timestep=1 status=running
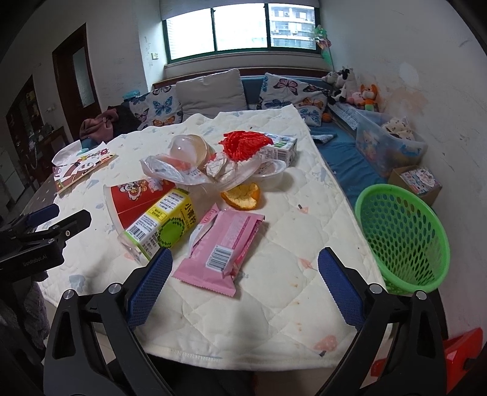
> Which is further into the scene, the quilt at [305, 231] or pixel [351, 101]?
pixel [351, 101]
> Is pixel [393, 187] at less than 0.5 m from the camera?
yes
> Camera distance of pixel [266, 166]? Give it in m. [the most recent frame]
0.301
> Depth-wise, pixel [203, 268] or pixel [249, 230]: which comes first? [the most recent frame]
pixel [203, 268]
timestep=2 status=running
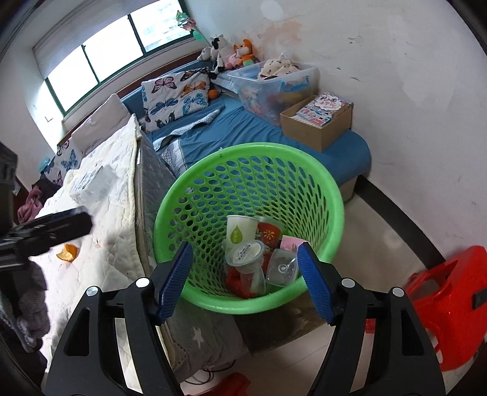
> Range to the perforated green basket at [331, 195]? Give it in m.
0.225
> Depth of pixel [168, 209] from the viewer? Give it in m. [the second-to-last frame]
0.229
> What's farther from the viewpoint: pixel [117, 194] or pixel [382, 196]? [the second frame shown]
pixel [382, 196]
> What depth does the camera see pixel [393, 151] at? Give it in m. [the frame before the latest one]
0.696
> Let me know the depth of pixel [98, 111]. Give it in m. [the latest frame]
1.124
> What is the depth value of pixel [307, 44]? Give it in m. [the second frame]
0.629
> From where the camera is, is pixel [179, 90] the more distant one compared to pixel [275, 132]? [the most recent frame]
yes
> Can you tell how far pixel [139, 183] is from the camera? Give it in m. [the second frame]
0.309
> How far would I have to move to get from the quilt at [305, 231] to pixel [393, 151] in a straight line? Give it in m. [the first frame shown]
0.833
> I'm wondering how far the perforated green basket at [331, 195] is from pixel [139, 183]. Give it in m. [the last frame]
0.318
